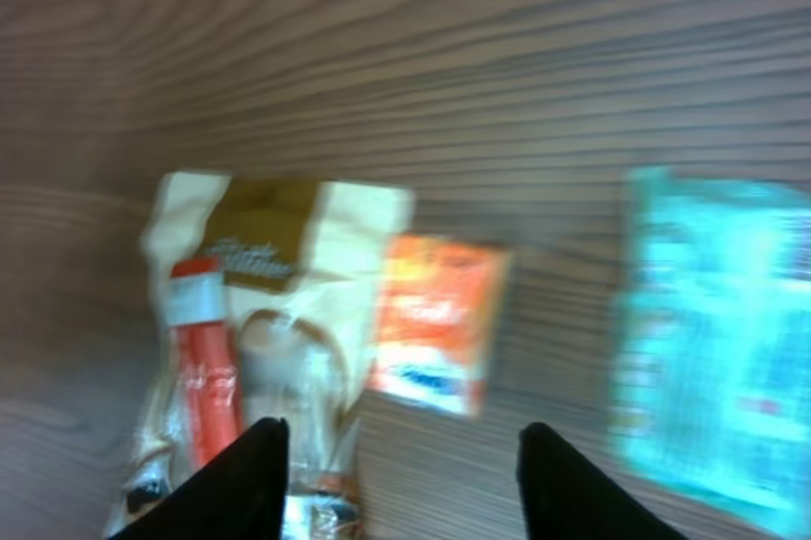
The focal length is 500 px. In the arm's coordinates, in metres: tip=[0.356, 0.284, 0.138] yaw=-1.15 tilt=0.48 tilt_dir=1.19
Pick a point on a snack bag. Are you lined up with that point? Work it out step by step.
Snack bag: pixel (752, 253)
Where the gripper would land: (515, 312)
Gap right in the image ≈ 0.088 m
Gap up in the image ≈ 0.032 m
Image right, in the arm's axes = (cos(yaw), sin(yaw)) = (cos(-1.15), sin(-1.15)) = (0.408, -0.913)
Image up, in the arm's axes = (-sin(yaw), cos(yaw)) = (0.913, 0.408)
Move = gap right × image right + gap up × image up = 0.088 × (0.408, -0.913) + 0.032 × (0.913, 0.408) = (0.065, -0.067) m
Target = tip + move = (0.356, 0.284) + (0.065, -0.067) = (0.421, 0.217) m
Length of the move = √(0.065² + (-0.067)²) = 0.093 m
Lined up (within 0.02 m)? 0.093 ≥ 0.02, so no
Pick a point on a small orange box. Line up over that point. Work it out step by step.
Small orange box: pixel (440, 298)
Where the gripper would land: (515, 312)
Gap right in the image ≈ -0.029 m
Gap up in the image ≈ 0.010 m
Image right, in the arm's axes = (cos(yaw), sin(yaw)) = (cos(-1.15), sin(-1.15)) = (0.408, -0.913)
Image up, in the arm's axes = (-sin(yaw), cos(yaw)) = (0.913, 0.408)
Move = gap right × image right + gap up × image up = -0.029 × (0.408, -0.913) + 0.010 × (0.913, 0.408) = (-0.003, 0.031) m
Target = tip + move = (0.356, 0.284) + (-0.003, 0.031) = (0.353, 0.315) m
Length of the move = √((-0.003)² + 0.031²) = 0.031 m
Lined up to begin with (within 0.02 m)? 0.031 ≥ 0.02, so no
